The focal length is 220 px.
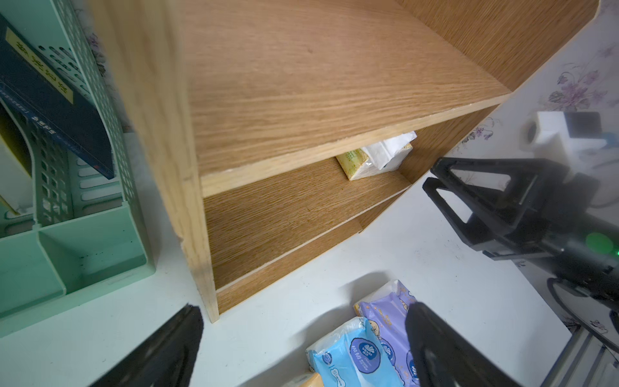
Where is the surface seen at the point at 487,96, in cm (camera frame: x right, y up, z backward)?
(15.6, 7.6, -18.6)

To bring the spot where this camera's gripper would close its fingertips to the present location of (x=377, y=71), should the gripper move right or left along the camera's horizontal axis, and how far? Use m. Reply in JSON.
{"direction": "right", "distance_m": 0.048}

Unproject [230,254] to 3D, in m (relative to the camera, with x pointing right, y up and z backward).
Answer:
(-0.071, -0.056, -0.204)

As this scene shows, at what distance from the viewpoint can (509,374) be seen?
1.337 feet

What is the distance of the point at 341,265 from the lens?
0.42 metres

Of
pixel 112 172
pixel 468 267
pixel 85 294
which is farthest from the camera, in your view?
pixel 468 267

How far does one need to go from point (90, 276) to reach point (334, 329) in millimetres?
366

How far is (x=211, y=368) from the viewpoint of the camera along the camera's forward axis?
288mm

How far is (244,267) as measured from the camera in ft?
0.66

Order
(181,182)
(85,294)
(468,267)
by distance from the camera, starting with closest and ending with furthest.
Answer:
(181,182)
(85,294)
(468,267)

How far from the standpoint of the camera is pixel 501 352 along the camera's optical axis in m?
0.43

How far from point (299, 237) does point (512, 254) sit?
0.655 ft

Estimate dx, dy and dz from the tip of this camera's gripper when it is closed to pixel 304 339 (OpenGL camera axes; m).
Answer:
(-0.002, -0.167, -0.244)

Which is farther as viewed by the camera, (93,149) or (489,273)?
(489,273)

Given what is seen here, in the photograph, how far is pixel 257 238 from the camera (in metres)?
0.22

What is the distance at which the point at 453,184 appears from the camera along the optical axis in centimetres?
21.5

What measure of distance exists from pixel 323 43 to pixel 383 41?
0.07 m

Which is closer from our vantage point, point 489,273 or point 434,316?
point 434,316

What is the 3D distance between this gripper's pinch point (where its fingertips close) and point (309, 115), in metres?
0.08

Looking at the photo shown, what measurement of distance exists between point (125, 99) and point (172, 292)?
1.163 ft

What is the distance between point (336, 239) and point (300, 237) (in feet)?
0.68

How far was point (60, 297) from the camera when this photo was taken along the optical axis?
0.25 meters

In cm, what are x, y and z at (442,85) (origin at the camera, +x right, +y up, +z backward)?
(10.7, 7.7, -16.9)

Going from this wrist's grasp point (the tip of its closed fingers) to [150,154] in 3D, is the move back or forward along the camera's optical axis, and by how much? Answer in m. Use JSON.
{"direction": "back", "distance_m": 0.042}

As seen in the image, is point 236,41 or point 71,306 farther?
point 71,306

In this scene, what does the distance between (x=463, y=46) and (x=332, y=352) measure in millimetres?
392

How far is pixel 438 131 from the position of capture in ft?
0.92
